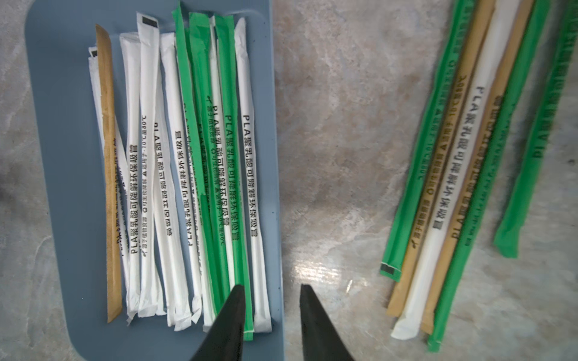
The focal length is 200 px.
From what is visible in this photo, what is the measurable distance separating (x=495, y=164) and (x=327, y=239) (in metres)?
0.12

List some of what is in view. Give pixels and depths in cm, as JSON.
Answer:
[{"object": "storage box", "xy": [62, 94], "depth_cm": 16.6}]

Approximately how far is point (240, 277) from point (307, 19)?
0.629ft

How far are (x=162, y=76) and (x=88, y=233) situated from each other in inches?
5.67

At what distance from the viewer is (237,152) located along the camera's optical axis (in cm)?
15.9

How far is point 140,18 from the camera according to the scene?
0.16 m

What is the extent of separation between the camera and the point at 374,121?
5.81 inches

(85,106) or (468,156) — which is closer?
(468,156)

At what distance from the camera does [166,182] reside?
17.4 cm

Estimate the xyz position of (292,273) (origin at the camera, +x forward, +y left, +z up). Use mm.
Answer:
(169, -10, -72)

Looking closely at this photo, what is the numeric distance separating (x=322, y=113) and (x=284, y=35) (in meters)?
0.06

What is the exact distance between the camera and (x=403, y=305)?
0.505ft

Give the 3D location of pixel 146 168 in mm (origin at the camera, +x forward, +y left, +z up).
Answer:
(171, 113, 10)

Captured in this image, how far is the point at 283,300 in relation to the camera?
0.17 m

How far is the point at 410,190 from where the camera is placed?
14.6cm

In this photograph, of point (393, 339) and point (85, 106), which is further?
point (85, 106)

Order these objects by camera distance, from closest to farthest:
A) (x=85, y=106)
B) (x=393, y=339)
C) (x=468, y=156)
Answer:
(x=468, y=156) < (x=393, y=339) < (x=85, y=106)

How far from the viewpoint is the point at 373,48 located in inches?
5.65
